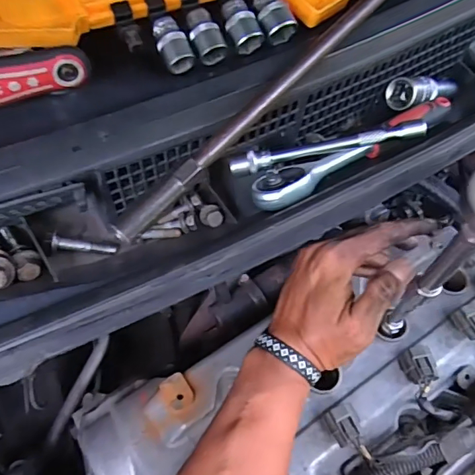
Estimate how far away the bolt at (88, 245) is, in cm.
27.8
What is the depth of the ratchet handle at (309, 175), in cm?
28.6
